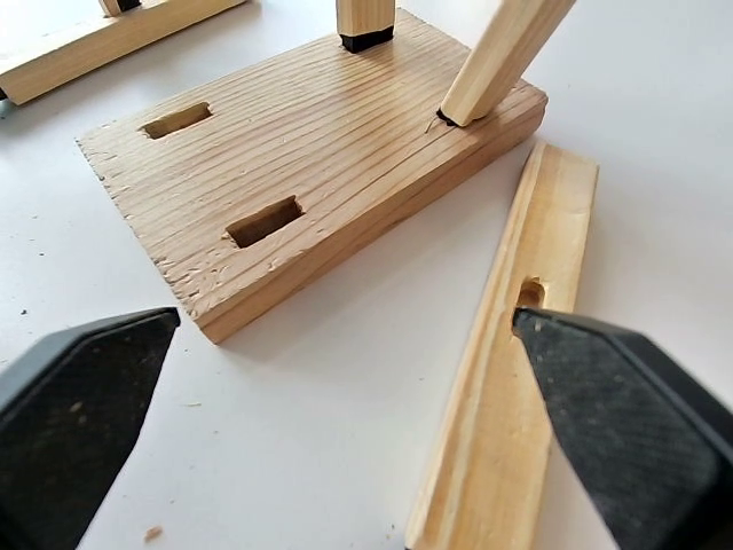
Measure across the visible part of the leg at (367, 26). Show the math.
Physical span ≈ 3.6 cm
Endpoints: (338, 26), (393, 26)
Span in pixels = 393 - 338 = 55 px
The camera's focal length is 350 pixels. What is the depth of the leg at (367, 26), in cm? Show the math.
Distance = focal length × physical span / span in pixels = 350 × 3.6 / 55 = 22.9 cm
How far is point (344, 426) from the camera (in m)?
0.14
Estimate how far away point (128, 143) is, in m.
0.18
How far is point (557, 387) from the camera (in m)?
0.07
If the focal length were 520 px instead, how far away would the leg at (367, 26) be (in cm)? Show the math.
Distance = focal length × physical span / span in pixels = 520 × 3.6 / 55 = 34.0 cm
